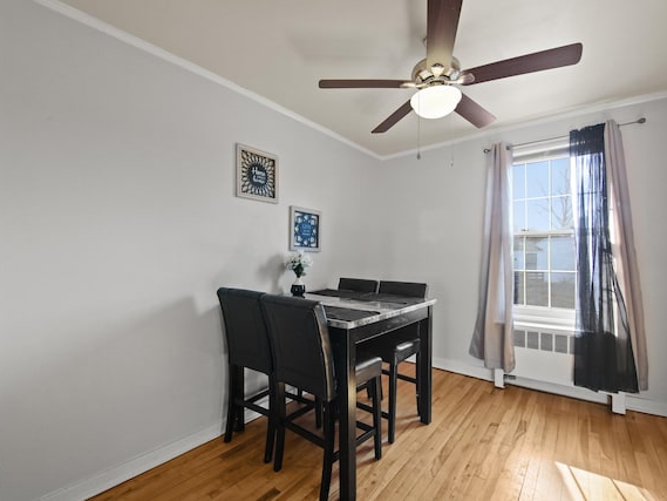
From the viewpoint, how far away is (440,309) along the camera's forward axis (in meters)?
3.50

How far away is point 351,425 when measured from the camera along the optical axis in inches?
63.3

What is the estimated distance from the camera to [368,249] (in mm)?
3896

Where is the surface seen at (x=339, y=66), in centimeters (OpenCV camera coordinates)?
(4, -126, 208)

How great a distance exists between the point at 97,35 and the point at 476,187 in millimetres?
3309

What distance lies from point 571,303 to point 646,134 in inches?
59.4

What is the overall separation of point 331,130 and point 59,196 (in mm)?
2392

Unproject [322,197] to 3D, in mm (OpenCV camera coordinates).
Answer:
(-114, -556, 3190)

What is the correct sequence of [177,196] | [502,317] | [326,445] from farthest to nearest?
1. [502,317]
2. [177,196]
3. [326,445]

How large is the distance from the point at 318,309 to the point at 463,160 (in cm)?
271

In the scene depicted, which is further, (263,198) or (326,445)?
(263,198)

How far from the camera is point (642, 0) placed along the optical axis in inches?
59.9

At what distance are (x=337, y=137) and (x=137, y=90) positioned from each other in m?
1.97

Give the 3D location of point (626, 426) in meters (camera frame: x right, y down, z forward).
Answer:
(2.19, 1.31, 2.29)

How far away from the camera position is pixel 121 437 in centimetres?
172

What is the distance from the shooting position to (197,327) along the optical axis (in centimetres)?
207

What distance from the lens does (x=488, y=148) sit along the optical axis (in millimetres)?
3204

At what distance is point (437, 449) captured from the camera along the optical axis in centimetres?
202

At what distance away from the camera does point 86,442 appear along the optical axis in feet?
5.24

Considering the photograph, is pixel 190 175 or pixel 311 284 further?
pixel 311 284

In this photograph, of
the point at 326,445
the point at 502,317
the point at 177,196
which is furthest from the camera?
the point at 502,317

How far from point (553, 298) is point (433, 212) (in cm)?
146

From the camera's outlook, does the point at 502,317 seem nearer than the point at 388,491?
No
